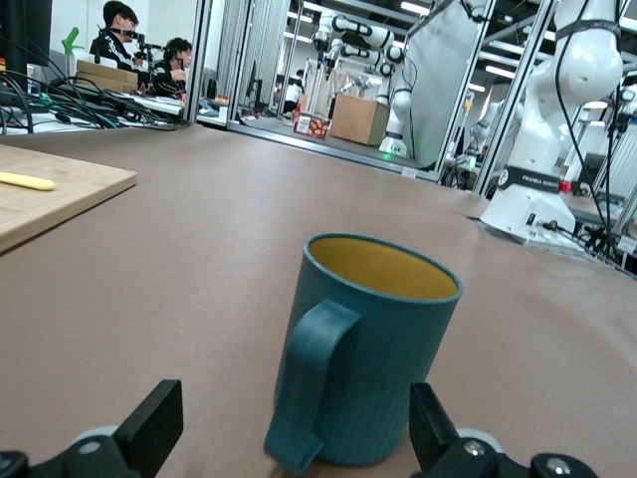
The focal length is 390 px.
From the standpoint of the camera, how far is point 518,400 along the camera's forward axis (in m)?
0.270

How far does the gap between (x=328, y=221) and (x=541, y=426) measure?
1.372 ft

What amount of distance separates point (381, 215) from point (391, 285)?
53.8 cm

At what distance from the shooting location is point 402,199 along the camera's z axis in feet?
3.203

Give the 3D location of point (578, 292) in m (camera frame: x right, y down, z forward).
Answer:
(0.385, 0.073, 0.572)

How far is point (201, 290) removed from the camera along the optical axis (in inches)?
12.44

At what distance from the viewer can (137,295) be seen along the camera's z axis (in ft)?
0.937

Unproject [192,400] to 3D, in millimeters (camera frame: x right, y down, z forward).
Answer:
(-68, 83, 203)

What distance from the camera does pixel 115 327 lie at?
246 millimetres

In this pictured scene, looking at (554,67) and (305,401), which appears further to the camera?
(554,67)

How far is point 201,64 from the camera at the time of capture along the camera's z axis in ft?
4.503

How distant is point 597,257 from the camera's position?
813 millimetres

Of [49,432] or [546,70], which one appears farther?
[546,70]

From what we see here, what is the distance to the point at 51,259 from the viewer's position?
0.304 meters

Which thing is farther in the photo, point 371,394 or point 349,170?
point 349,170

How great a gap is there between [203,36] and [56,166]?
106.9 centimetres

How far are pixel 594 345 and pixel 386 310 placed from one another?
365 millimetres

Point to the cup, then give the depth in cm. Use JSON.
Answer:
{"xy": [364, 349], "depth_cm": 15.7}
